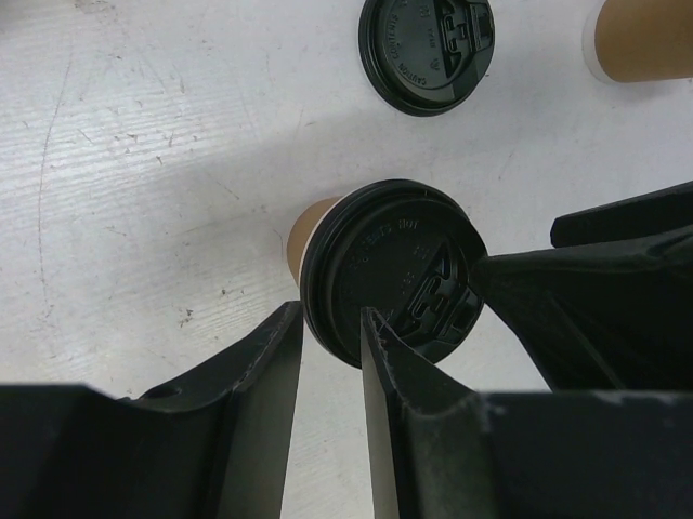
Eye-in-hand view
Project the centers of the cup and the black lid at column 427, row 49 onto the image's horizontal axis. Which end of the resulting interval, left or right, comes from the cup?
Answer:
Right.
Which way would you flick the cup, left or right from the camera's view, to shrink its gap to the black lid?
Answer:
Left.
